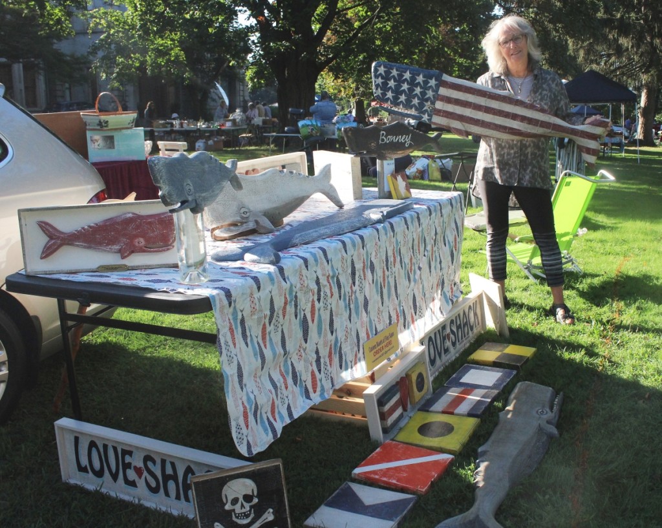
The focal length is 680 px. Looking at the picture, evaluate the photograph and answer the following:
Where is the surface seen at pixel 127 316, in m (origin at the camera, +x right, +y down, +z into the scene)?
(-1.50, 0.38, 4.98)

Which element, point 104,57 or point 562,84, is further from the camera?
point 104,57

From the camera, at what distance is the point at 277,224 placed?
3020 mm

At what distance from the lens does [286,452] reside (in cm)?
291

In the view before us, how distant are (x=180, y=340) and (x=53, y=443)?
1398 mm

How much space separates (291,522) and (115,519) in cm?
64

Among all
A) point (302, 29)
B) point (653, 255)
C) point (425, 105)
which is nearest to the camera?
point (425, 105)

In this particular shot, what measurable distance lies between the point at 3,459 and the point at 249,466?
4.87 ft

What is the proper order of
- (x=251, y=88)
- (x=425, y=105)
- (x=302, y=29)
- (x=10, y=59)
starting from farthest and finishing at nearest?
1. (x=10, y=59)
2. (x=251, y=88)
3. (x=302, y=29)
4. (x=425, y=105)

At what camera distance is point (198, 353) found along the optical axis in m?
4.20

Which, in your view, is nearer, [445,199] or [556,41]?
[445,199]

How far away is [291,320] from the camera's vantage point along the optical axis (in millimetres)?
2449

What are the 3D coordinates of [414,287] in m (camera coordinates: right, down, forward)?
(0.43, 0.12, 3.50)

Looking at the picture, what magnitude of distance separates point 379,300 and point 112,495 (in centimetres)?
138

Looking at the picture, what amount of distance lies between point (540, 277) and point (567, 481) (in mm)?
3111

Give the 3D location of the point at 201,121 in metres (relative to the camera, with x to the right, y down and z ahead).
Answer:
(-4.29, -4.71, 22.44)

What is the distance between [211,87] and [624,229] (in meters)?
32.2

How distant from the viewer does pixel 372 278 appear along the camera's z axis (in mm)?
3000

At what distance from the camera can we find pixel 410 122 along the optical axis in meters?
3.69

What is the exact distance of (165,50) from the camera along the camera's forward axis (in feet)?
67.1

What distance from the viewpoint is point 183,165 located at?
2.19m

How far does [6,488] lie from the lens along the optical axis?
2709mm

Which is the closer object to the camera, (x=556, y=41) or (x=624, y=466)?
(x=624, y=466)
